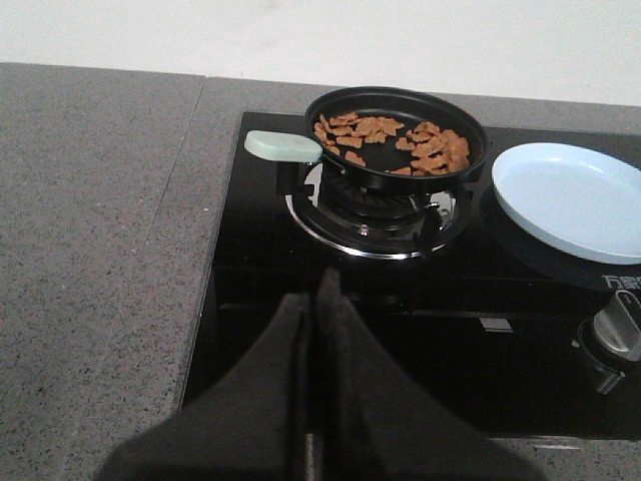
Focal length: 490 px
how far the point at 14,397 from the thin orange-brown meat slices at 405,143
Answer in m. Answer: Close to 0.357 m.
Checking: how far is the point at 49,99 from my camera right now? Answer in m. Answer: 0.606 m, roughly.
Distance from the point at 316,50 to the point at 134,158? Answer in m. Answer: Close to 0.300 m.
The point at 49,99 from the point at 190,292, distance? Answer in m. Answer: ~0.374 m
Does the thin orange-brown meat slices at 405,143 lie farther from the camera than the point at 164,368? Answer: yep
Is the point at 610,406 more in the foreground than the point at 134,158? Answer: yep
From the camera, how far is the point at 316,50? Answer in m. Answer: The camera is 0.681 m from the point at 316,50.
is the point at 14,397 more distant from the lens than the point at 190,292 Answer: nope
